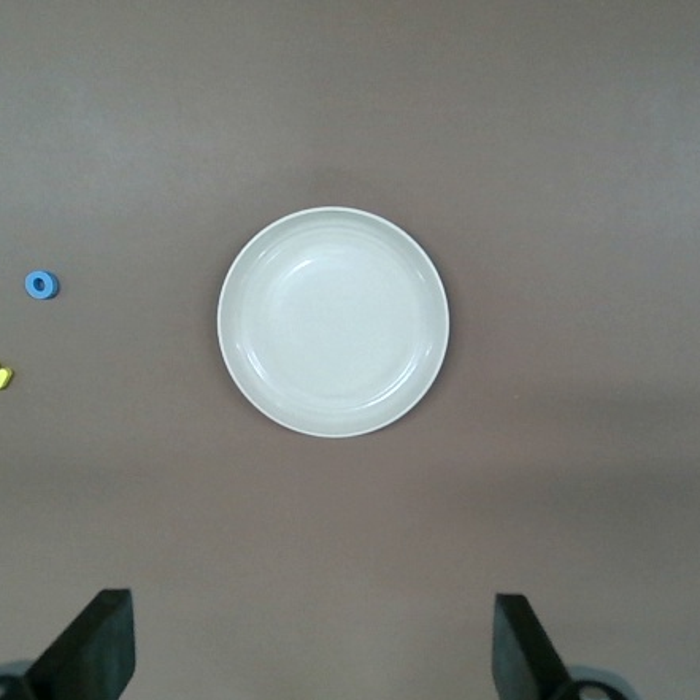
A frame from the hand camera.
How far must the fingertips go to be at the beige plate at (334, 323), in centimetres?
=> 39.9cm.
